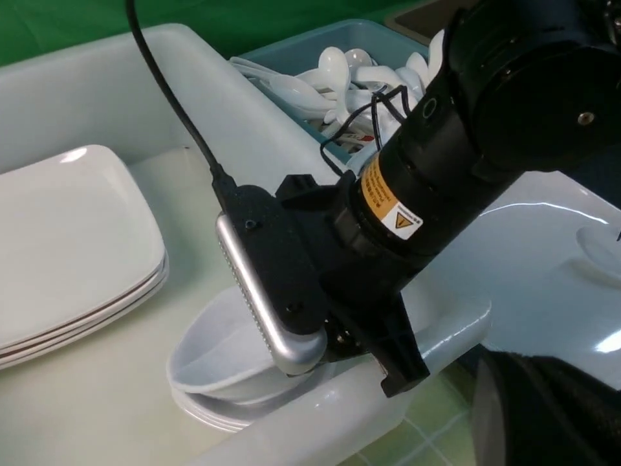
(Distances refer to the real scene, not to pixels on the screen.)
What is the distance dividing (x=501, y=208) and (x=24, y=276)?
484mm

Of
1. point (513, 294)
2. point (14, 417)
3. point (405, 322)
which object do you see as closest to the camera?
point (405, 322)

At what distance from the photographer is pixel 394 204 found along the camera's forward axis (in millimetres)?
280

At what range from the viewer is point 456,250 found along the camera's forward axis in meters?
0.589

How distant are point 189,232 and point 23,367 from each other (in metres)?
0.206

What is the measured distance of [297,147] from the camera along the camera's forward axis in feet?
1.641

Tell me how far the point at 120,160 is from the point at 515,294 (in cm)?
43.1

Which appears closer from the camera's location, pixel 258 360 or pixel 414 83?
pixel 258 360

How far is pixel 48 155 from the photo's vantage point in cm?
65.9

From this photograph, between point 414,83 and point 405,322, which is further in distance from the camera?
point 414,83

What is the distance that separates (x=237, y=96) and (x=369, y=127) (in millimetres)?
165

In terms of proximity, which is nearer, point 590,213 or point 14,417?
point 14,417

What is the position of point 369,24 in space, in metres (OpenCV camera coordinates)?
(0.080, -0.282, 0.800)

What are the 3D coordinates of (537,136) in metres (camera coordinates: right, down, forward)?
(0.091, -0.039, 0.237)

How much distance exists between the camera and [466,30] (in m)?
0.249

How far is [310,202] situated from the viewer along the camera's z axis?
32.1 cm

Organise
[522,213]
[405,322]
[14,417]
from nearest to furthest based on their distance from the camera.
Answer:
[405,322] < [14,417] < [522,213]

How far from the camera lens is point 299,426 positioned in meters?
0.318

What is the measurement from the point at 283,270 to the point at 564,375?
0.172m

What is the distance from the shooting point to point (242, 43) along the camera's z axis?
75.3 centimetres

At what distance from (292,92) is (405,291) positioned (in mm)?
374

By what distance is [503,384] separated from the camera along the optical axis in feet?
0.330

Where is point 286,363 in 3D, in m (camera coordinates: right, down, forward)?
(-0.010, 0.055, 0.246)
